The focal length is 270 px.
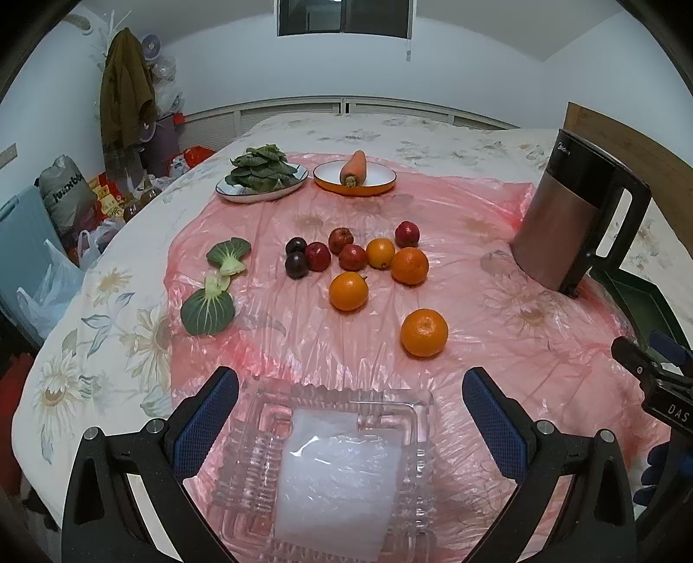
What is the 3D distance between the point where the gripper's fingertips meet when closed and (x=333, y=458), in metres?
0.099

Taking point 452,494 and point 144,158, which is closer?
point 452,494

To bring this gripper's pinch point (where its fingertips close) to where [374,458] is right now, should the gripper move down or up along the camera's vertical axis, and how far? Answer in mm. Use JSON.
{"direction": "down", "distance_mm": 89}

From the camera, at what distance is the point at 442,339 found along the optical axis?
22.7cm

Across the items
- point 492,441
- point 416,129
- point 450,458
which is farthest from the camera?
point 416,129

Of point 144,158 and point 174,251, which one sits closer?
point 174,251

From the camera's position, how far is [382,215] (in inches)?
16.18

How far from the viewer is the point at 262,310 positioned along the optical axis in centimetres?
26.5

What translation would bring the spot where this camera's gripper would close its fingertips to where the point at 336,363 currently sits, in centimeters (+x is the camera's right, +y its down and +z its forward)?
(-1.0, 2.8, 10.1)

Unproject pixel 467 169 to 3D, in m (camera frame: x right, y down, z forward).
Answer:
(0.337, -0.345, 0.640)

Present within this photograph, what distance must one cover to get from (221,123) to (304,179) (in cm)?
179.1

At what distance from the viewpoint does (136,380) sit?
19.5 cm

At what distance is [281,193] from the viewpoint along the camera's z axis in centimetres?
44.7

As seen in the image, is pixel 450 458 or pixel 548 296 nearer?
pixel 450 458

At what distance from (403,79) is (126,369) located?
6.895 ft

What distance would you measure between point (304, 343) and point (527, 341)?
0.237 m

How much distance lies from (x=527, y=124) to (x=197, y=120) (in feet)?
8.677

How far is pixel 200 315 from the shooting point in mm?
245

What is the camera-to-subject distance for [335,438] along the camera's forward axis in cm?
18.2

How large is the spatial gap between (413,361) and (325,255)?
0.160m

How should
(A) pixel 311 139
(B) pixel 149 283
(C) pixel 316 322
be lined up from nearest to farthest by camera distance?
(C) pixel 316 322
(B) pixel 149 283
(A) pixel 311 139

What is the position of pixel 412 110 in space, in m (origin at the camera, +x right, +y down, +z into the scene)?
(0.481, -1.344, 1.591)

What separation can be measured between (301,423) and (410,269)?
0.200 m

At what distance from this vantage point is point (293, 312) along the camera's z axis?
267 millimetres

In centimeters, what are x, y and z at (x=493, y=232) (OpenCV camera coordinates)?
(25.5, -10.4, 41.0)

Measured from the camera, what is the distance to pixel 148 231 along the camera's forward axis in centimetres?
39.3

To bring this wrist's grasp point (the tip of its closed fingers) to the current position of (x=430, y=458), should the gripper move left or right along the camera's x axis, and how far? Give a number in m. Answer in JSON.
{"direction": "right", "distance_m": 0.062}
